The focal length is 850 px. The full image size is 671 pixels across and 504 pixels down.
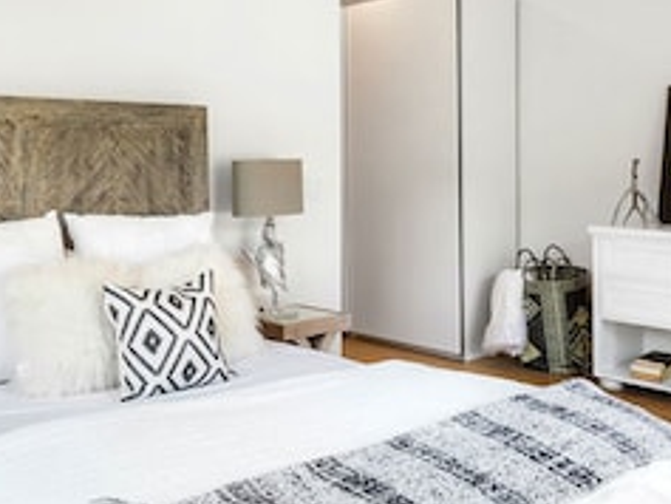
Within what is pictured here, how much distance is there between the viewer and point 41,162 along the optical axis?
3120mm

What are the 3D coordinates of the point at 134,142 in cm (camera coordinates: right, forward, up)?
(-83, 339, 45)

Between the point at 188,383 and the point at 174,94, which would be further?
the point at 174,94

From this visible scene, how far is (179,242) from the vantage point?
3169 millimetres

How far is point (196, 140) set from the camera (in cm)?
358

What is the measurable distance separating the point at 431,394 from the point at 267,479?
0.72m

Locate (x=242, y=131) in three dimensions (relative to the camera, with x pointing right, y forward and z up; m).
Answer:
(-0.44, 3.86, 0.56)

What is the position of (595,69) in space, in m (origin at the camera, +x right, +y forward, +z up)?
(1.51, 5.04, 1.08)

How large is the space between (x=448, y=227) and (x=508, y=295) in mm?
521

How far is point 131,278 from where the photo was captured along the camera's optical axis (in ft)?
8.74

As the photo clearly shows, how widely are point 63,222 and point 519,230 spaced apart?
125 inches

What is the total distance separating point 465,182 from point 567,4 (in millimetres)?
1247

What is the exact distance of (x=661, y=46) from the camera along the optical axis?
477 cm

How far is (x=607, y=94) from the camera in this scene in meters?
5.01

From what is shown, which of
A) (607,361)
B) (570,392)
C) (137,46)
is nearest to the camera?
(570,392)

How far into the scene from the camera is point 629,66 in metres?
4.90

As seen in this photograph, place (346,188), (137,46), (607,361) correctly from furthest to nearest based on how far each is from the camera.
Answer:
(346,188) > (607,361) > (137,46)

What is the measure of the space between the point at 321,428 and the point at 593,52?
3727 mm

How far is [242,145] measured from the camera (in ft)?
12.7

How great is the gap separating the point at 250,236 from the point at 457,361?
70.1 inches

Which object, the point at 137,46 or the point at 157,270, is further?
the point at 137,46

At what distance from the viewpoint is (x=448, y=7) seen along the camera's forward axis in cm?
501

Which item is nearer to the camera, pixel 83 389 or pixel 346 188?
pixel 83 389
